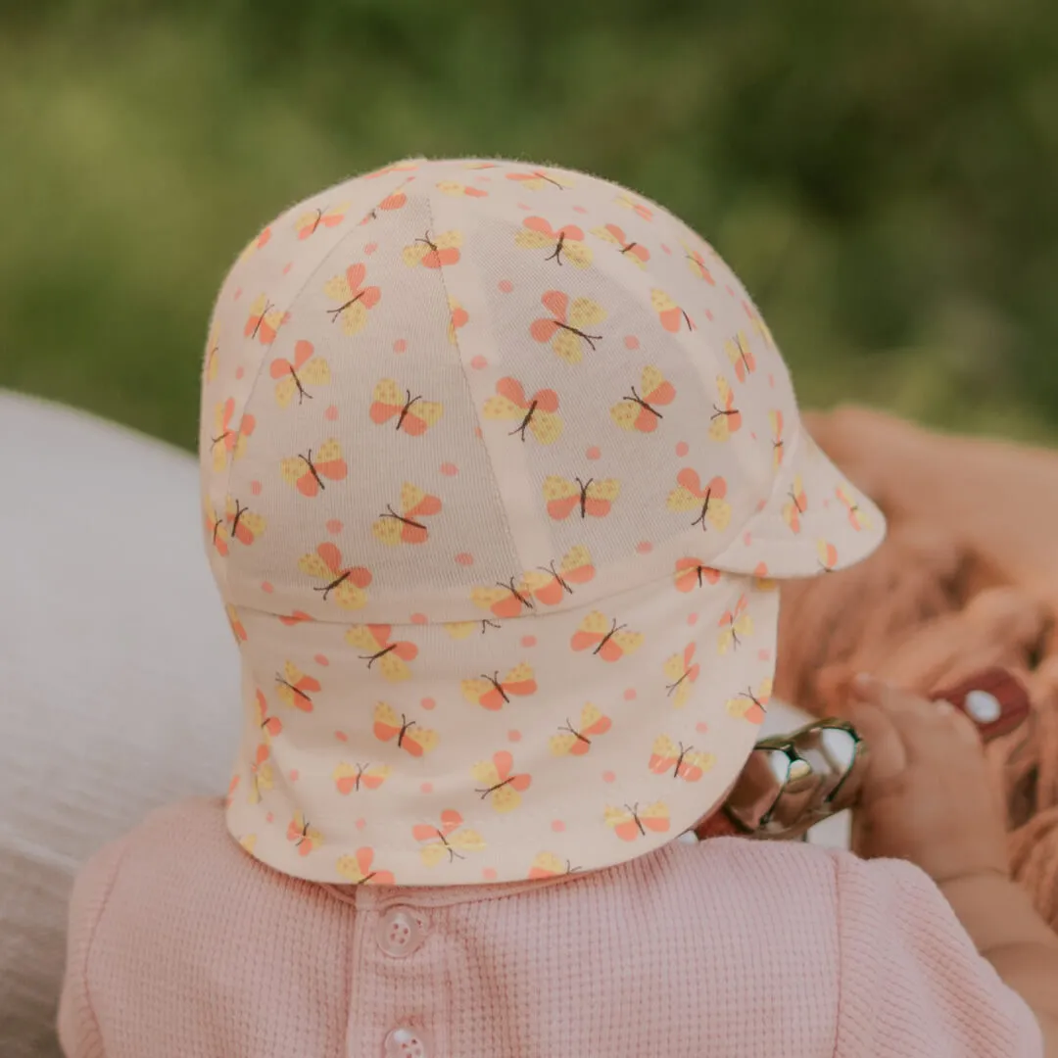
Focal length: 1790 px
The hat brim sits 0.52 meters from the camera.
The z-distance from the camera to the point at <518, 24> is 0.77 meters.
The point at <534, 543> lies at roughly 0.47 meters from the camera.
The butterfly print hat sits 0.47 meters from the camera.
